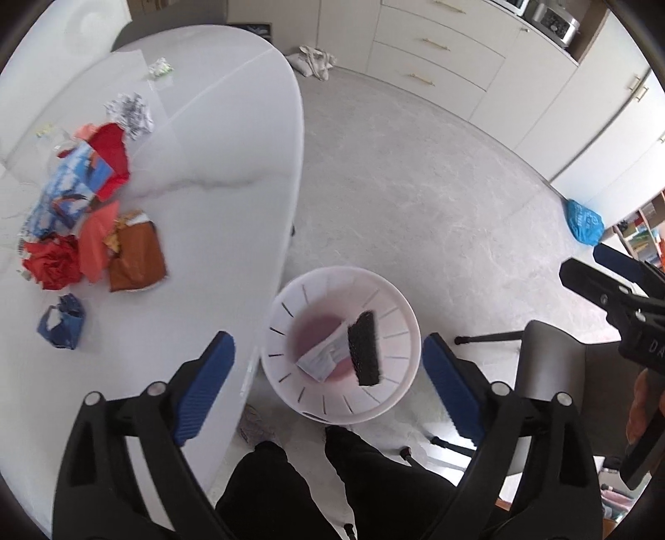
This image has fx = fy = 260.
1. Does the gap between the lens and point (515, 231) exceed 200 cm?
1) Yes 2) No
2)
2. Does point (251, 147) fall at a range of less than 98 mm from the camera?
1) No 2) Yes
1)
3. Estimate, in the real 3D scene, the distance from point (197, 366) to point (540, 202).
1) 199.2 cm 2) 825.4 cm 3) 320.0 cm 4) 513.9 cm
1)
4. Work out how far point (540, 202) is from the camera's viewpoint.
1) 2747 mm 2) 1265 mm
2)
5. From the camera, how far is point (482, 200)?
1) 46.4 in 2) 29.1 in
1)
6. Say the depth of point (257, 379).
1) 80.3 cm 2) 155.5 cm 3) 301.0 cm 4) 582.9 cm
1)
